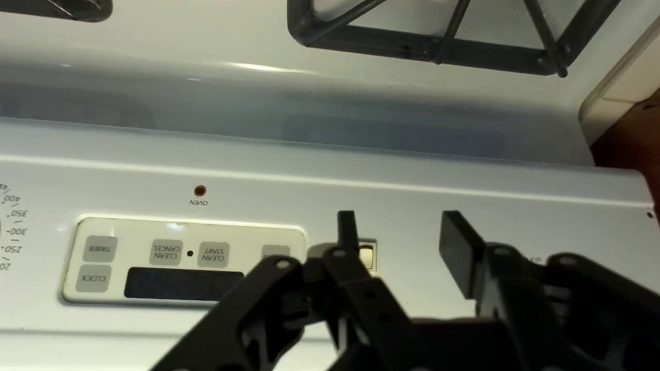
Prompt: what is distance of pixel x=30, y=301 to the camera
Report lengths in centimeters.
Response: 22.2

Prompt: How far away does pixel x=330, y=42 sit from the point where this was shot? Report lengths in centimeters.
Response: 33.0

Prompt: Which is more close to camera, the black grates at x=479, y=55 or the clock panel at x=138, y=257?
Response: clock panel

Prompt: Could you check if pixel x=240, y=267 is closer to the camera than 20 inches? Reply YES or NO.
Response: YES

